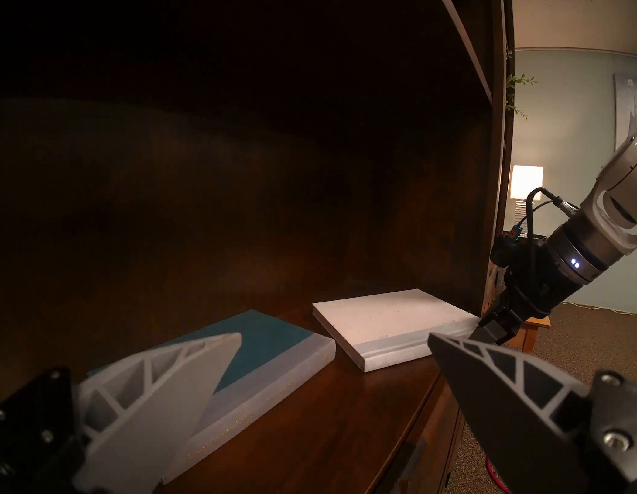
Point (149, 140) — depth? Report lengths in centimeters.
31.5 centimeters
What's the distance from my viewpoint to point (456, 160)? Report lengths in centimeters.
54.4 centimeters
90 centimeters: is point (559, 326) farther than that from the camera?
Yes
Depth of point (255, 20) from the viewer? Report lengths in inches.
10.2 inches
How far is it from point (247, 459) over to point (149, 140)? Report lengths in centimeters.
33.5 centimeters
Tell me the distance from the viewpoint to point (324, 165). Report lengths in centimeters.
58.5 centimeters
